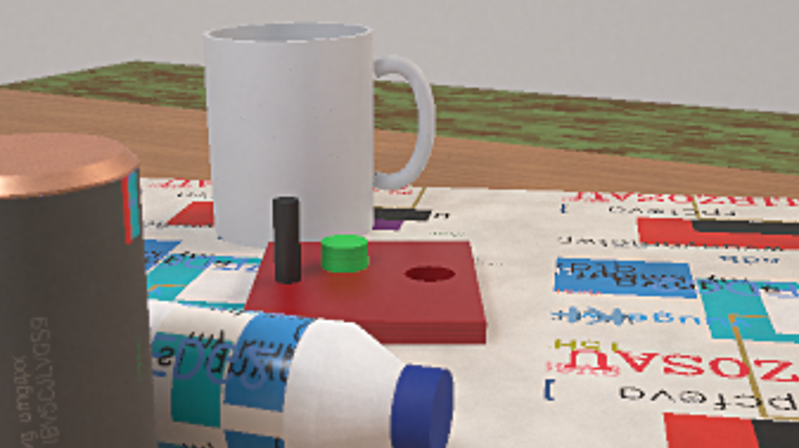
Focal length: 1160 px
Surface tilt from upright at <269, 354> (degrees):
52
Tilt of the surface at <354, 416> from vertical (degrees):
11
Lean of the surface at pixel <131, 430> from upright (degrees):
0
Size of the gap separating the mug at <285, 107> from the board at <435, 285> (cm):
2.0
